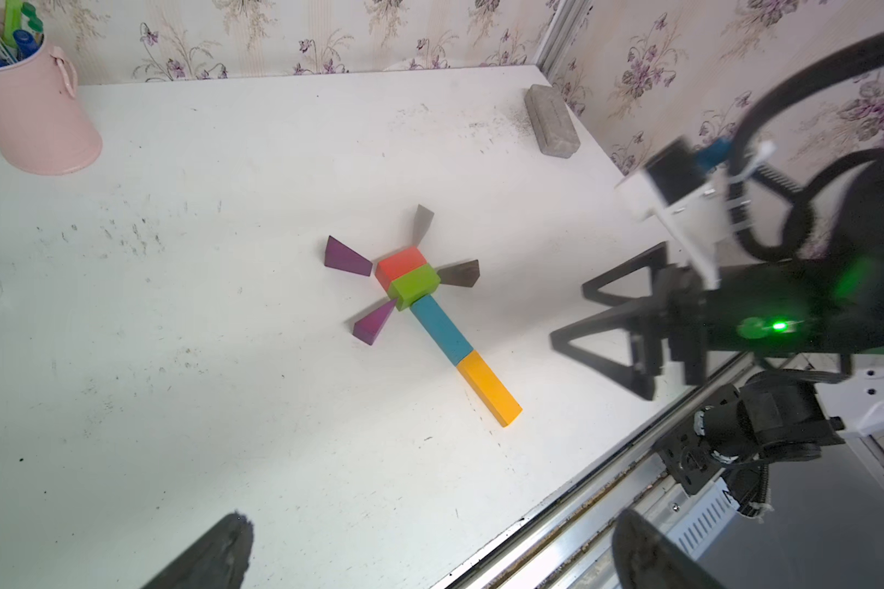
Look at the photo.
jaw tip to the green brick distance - 382 mm
